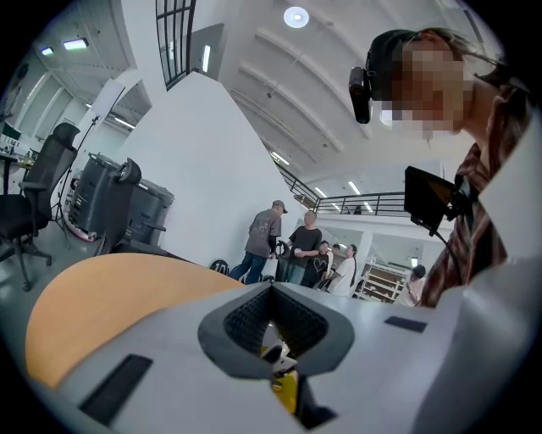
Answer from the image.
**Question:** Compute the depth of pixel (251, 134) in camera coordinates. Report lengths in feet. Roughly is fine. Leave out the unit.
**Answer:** 8

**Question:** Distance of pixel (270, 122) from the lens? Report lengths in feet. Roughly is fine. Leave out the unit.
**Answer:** 17

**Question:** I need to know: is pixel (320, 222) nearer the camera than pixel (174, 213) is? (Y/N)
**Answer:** N.

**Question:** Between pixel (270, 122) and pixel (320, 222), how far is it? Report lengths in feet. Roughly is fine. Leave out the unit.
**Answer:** 16

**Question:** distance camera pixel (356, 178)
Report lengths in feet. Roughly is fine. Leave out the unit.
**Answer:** 16

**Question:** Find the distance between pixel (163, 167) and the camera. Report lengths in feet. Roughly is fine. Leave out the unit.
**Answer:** 6

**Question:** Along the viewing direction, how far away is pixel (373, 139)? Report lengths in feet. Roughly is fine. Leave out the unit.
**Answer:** 12

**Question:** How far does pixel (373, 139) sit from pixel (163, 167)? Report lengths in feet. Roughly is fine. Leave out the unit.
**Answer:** 22

